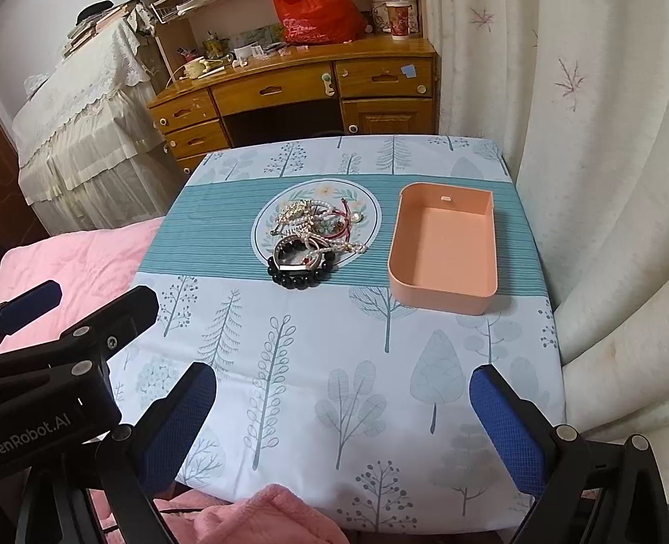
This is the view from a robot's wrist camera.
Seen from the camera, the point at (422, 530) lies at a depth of 8.5 inches.
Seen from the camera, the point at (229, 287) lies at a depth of 17.1 inches.
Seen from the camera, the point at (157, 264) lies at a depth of 19.7 inches.
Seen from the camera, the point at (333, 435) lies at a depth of 11.6 inches.
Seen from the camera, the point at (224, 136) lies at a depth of 47.5 inches.
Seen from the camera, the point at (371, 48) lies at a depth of 35.3 inches.
